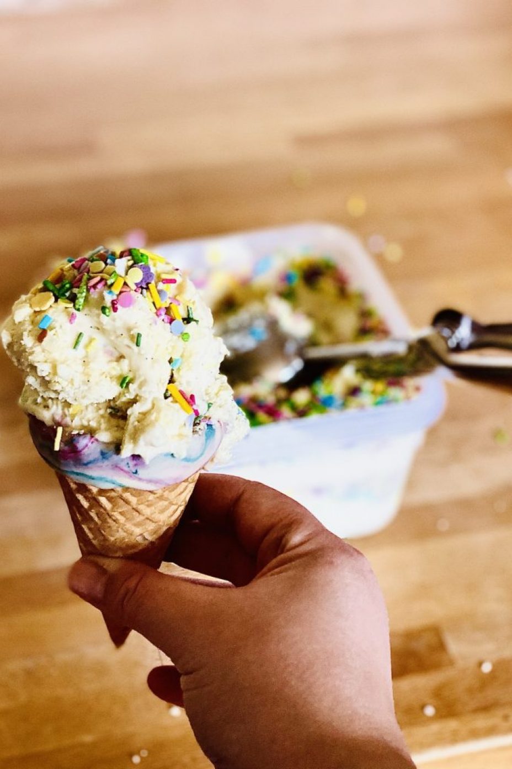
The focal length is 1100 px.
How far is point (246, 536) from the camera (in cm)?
36.0
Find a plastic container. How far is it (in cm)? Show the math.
Position in the image: (334, 441)
Opposite edges: (267, 231), (376, 531)
Apparent size = sqrt((376 - 267)^2 + (531 - 231)^2) = 319 px
True size ≈ 14.3 cm
Depth = focal length * true size / apparent size = 1100 * 14.3 / 319 = 49.3 cm
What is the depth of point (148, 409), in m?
0.318
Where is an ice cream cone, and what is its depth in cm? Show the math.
Position in the image: (125, 525)
Opposite edges: (80, 547), (197, 477)
Apparent size = sqrt((197 - 80)^2 + (547 - 477)^2) = 136 px
True size ≈ 4.4 cm
Depth = focal length * true size / apparent size = 1100 * 4.4 / 136 = 35.6 cm
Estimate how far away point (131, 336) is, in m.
0.315
